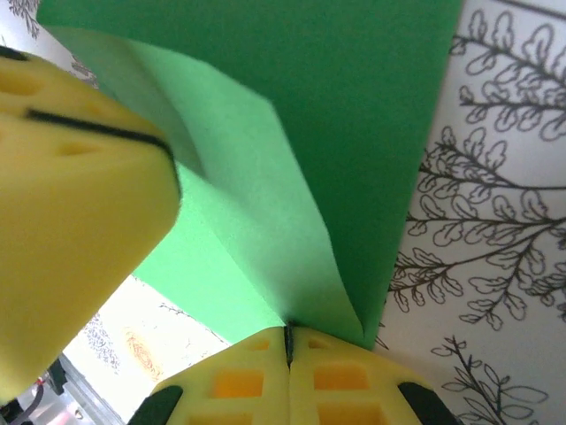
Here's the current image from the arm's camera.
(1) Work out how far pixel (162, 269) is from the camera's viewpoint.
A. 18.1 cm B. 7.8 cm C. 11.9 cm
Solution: C
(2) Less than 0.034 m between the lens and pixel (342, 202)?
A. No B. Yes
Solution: A
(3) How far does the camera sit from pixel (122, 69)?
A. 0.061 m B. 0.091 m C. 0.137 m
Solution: B
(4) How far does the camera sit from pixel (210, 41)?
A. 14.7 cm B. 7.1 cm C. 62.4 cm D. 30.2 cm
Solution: B
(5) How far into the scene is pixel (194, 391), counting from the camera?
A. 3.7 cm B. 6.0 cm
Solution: B
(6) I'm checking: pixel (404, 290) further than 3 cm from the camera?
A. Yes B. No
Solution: A
